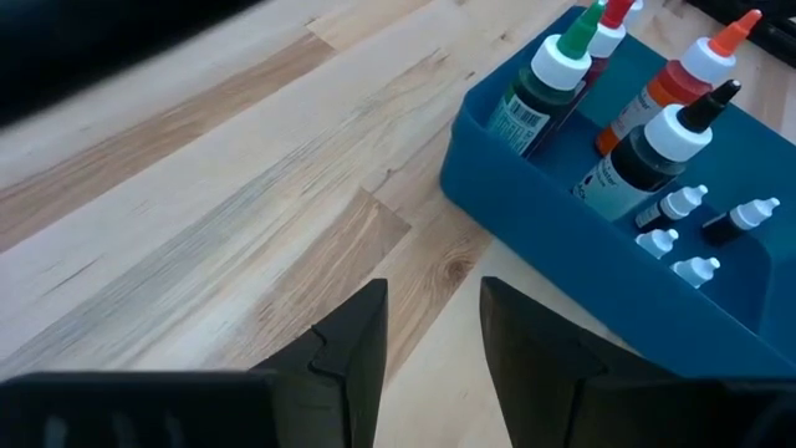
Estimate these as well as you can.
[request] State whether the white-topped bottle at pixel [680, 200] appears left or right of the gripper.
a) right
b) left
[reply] a
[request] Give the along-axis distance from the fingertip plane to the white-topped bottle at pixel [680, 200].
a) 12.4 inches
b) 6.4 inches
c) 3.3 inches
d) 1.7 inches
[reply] b
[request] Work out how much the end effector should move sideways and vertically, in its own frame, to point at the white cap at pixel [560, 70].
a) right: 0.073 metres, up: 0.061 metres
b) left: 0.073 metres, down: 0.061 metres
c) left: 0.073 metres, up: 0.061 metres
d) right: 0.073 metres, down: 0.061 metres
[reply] a
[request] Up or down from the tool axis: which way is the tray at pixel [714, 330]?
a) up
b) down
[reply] b
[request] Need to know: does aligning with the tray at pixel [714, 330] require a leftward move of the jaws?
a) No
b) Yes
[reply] a
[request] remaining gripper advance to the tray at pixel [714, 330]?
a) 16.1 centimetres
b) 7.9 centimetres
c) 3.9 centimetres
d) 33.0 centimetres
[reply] b
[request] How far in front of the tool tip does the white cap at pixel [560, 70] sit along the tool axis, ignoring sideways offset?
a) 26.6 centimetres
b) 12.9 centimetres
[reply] b
